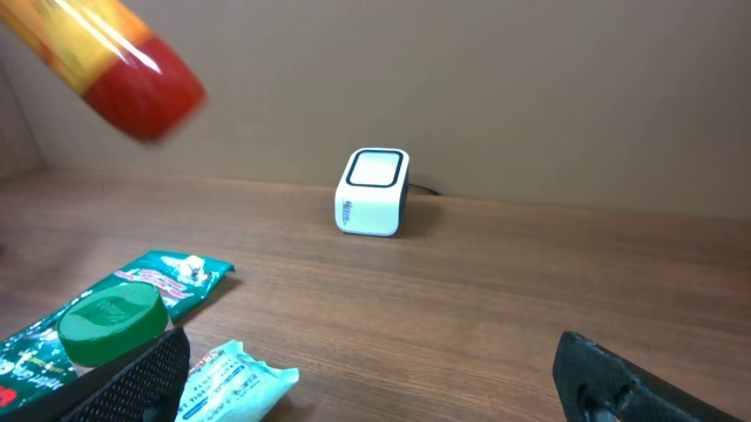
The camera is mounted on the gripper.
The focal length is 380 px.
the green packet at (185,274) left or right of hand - left
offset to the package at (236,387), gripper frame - left 9.6 cm; down 15.2 cm; forward 11.7 cm
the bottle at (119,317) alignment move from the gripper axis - left 17.9 cm; down 10.9 cm
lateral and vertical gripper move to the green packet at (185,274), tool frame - left 21.1 cm; down 17.2 cm
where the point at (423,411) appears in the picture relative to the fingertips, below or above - below
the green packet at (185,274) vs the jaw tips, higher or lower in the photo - higher
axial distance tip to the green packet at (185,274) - 28.3 cm
